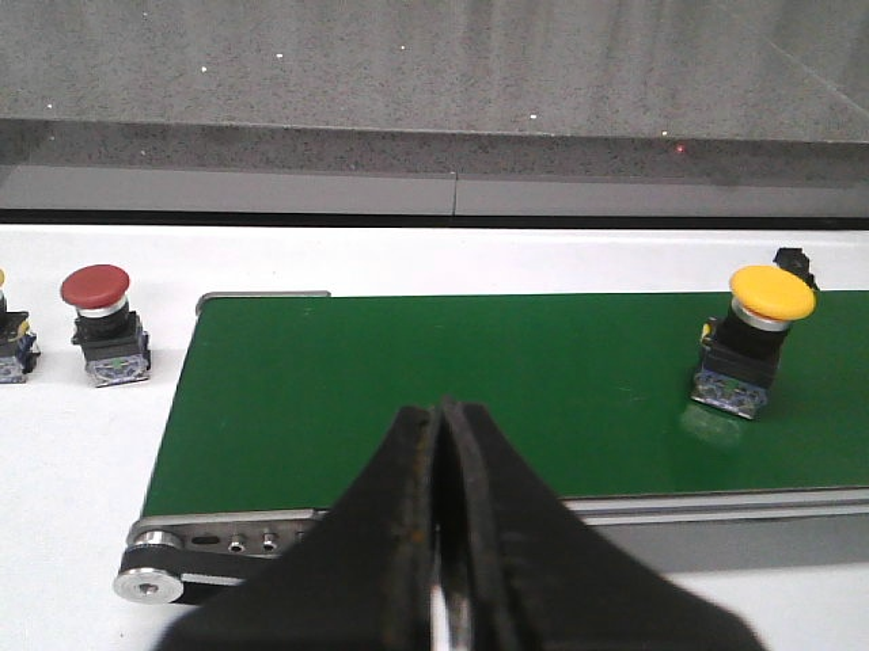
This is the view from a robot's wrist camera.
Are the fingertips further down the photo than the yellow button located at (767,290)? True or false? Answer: True.
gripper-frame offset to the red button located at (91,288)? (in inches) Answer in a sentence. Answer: The gripper should go 7.9 in left, 2.5 in down and 11.2 in forward.
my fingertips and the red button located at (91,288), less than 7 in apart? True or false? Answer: False.
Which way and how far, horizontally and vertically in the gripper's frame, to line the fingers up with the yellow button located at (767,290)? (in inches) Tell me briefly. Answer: It's 6.7 in right and 1.7 in down.
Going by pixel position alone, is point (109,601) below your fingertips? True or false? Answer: True.
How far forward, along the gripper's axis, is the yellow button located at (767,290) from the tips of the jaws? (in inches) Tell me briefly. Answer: It's 8.7 in.
